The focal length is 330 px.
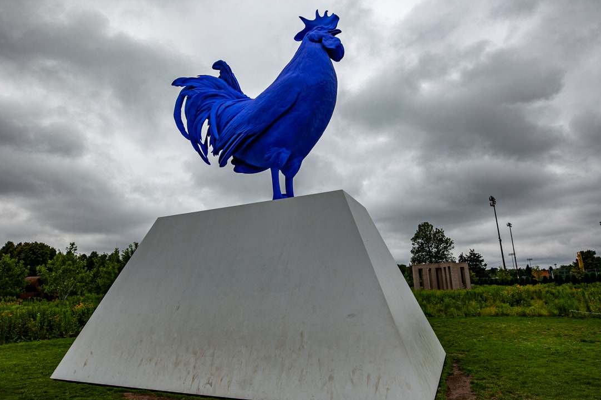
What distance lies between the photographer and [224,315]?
4866mm

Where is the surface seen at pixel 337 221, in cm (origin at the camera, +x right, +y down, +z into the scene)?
(53, 31, 475)

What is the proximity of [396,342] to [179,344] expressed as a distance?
3.18 meters

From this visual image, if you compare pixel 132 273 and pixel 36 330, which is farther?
pixel 36 330

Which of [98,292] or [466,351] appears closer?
[466,351]

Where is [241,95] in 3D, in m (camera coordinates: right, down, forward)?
(-1.18, -2.09, 6.76)

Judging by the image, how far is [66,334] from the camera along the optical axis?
11.7 m

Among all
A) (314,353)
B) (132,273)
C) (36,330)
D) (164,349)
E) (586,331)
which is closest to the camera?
(314,353)

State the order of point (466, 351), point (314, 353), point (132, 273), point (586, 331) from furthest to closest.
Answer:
point (586, 331)
point (466, 351)
point (132, 273)
point (314, 353)

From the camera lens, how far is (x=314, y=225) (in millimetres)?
4884

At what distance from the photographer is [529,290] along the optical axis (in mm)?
16022

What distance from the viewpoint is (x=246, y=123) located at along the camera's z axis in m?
5.63

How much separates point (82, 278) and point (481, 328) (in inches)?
872

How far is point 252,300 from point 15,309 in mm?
12877

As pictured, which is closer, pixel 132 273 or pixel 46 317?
pixel 132 273

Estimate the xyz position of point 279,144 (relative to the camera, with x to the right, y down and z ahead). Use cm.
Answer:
(-35, -91, 554)

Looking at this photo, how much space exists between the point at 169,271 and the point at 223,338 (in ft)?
5.56

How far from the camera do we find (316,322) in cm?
428

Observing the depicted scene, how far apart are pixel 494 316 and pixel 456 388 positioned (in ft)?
33.8

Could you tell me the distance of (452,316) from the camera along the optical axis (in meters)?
13.9

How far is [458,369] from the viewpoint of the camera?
6000mm

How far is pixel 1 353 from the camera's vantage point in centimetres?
828

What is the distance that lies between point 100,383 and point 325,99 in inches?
226
